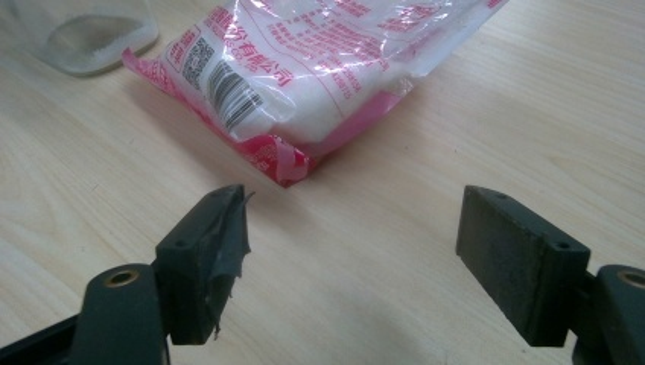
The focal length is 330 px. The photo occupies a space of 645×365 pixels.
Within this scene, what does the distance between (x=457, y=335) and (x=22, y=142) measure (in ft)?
0.79

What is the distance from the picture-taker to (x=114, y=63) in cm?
22.3

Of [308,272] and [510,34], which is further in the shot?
[510,34]

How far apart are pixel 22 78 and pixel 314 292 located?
23.0cm

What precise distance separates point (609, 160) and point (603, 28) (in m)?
0.17

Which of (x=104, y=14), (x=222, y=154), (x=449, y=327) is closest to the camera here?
(x=449, y=327)

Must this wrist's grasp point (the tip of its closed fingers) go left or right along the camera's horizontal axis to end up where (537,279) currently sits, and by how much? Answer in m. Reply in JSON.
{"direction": "right", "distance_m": 0.036}

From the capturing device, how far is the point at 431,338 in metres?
0.13

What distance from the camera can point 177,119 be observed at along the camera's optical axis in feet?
0.64

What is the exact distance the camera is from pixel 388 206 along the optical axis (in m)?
0.17

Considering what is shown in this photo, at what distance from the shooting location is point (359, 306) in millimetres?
139

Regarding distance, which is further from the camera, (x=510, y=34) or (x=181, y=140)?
(x=510, y=34)

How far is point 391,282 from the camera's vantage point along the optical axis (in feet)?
0.48

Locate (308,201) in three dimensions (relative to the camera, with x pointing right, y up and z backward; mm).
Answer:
(-7, -10, -167)

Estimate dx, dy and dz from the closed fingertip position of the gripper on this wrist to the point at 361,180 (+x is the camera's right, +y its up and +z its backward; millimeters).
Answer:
(12, 8, -65)

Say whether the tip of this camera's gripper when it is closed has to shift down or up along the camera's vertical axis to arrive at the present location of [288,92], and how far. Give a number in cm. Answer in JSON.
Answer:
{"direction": "up", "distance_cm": 4.5}

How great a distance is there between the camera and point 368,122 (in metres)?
0.16

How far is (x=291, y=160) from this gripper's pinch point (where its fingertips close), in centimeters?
4.1

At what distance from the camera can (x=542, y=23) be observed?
28.8 cm

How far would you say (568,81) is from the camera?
241 mm

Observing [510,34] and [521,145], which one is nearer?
[521,145]

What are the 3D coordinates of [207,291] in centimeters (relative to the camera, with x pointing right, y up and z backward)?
(-2.3, -2.2, -6.7)

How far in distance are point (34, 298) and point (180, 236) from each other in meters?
0.12

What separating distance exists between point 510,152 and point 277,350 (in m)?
0.17

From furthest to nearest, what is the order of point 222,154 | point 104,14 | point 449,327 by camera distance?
1. point 104,14
2. point 222,154
3. point 449,327

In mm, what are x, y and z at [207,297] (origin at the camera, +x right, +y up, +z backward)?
(-23, -23, -67)

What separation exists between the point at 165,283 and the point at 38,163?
0.16 meters
